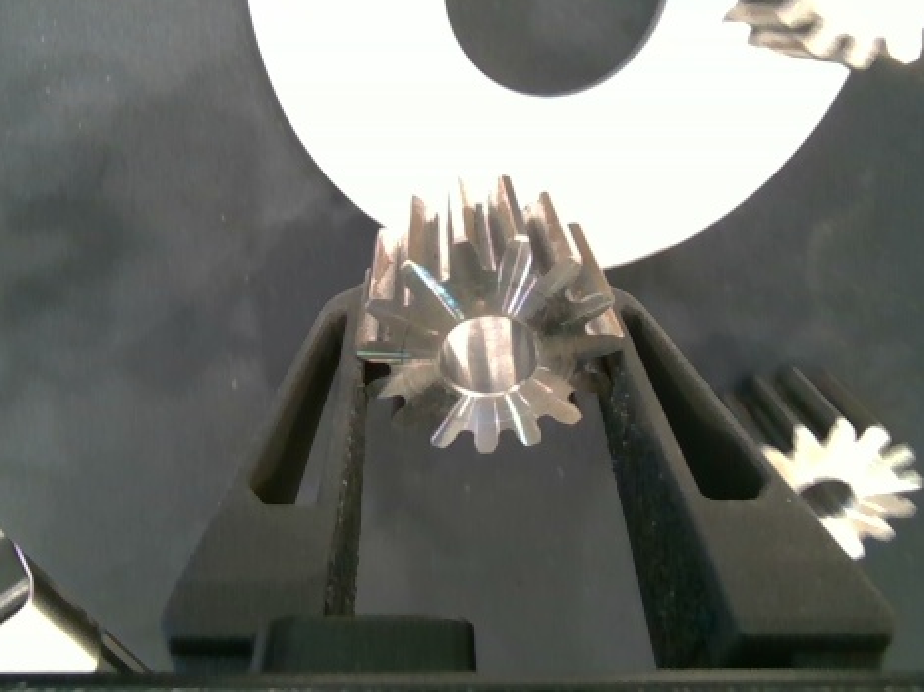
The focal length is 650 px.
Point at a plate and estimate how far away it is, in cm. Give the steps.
Position in the image: (367, 139)
Endpoints: (290, 122), (817, 122)
Size in pixels = 817 − 290 = 527 px
Physical size ≈ 12.5 cm
Depth = focal length × physical size / size in pixels = 650 × 12.5 / 527 = 15.4 cm
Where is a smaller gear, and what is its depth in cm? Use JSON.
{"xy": [480, 340], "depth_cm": 10.2}
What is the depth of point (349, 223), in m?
0.171
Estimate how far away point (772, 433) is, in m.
0.173
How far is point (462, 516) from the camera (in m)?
0.216
